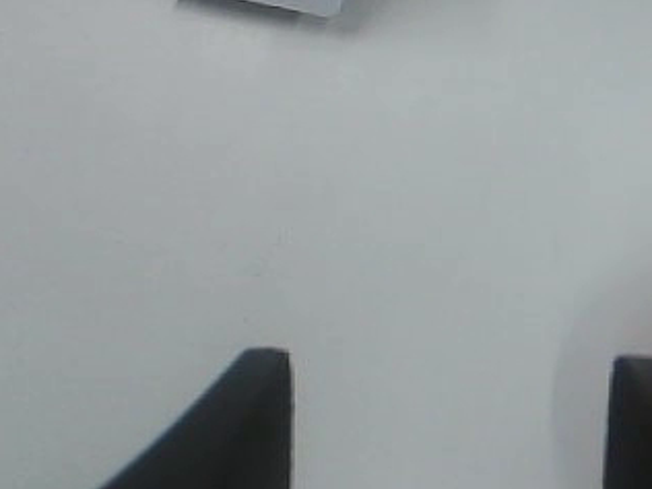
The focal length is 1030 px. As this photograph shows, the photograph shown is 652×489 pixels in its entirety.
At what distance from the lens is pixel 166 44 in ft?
1.719

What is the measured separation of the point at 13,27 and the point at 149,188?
13.0 cm

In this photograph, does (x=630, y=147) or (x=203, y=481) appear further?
(x=630, y=147)

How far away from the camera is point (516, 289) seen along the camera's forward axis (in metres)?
0.431

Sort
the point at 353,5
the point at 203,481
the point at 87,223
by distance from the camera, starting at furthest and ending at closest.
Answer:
1. the point at 353,5
2. the point at 87,223
3. the point at 203,481

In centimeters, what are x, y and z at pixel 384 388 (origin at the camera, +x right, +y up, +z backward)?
(2.3, -5.5, -40.4)

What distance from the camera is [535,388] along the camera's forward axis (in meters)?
0.403

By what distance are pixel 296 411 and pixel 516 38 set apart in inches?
9.44

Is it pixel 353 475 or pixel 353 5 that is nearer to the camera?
pixel 353 475

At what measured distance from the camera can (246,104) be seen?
499 mm

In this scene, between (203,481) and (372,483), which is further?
(372,483)

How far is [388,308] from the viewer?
427 mm

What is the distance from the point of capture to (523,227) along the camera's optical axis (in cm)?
45.1

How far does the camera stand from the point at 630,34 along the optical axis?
1.739 feet

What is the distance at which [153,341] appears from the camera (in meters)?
0.419

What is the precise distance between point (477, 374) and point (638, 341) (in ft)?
0.227

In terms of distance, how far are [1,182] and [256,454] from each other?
382 mm

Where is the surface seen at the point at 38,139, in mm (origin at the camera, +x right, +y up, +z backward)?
(-128, 48, -484)

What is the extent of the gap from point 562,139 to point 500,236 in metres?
0.069

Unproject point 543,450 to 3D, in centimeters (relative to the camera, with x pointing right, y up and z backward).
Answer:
(8.1, -7.7, -38.8)

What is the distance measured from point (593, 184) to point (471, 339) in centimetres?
10.4

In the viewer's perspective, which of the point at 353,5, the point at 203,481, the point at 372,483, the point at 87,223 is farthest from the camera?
the point at 353,5

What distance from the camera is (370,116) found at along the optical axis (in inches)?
19.41
